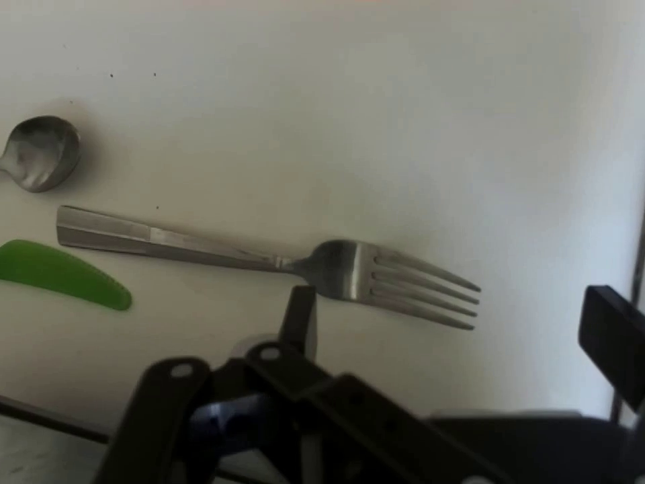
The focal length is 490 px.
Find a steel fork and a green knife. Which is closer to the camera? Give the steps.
Steel fork: at (362, 273), depth ≈ 20.7 cm
Green knife: at (27, 263), depth ≈ 25.1 cm
Comparison: 20.7 < 25.1
Answer: steel fork
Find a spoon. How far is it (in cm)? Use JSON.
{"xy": [39, 156], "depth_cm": 23.0}
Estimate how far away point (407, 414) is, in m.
0.088
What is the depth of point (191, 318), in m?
0.233
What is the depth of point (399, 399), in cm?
21.2
